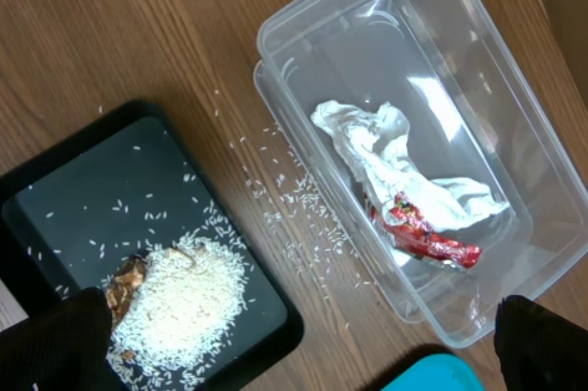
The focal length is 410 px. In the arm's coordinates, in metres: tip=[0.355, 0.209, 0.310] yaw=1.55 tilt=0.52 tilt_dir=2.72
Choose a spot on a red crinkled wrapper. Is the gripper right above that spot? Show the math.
Red crinkled wrapper: pixel (416, 237)
Going straight down, the gripper lands at: (236, 207)
Gap right in the picture ≈ 0.177 m
Gap up in the picture ≈ -0.028 m
Picture right, in the arm's axes = (cos(yaw), sin(yaw)) = (cos(1.55), sin(1.55)) = (0.021, 1.000)
Picture up, in the arm's axes = (-sin(yaw), cos(yaw)) = (-1.000, 0.021)
Move = gap right × picture right + gap up × picture up = 0.177 × (0.021, 1.000) + (-0.028) × (-1.000, 0.021) = (0.032, 0.176) m
New position = tip + move = (0.355, 0.209) + (0.032, 0.176) = (0.387, 0.385) m
Distance to move = √(0.032² + 0.176²) = 0.179 m
Lined up (within 0.02 m)? 0.179 ≥ 0.02, so no
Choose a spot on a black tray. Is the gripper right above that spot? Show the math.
Black tray: pixel (122, 161)
Going straight down, the gripper lands at: (236, 207)
Gap right in the picture ≈ -0.107 m
Gap up in the picture ≈ 0.044 m
Picture right, in the arm's axes = (cos(yaw), sin(yaw)) = (cos(1.55), sin(1.55)) = (0.021, 1.000)
Picture up, in the arm's axes = (-sin(yaw), cos(yaw)) = (-1.000, 0.021)
Move = gap right × picture right + gap up × picture up = -0.107 × (0.021, 1.000) + 0.044 × (-1.000, 0.021) = (-0.046, -0.106) m
New position = tip + move = (0.355, 0.209) + (-0.046, -0.106) = (0.309, 0.103) m
Distance to move = √((-0.046)² + (-0.106)²) = 0.116 m
Lined up (within 0.02 m)? 0.116 ≥ 0.02, so no
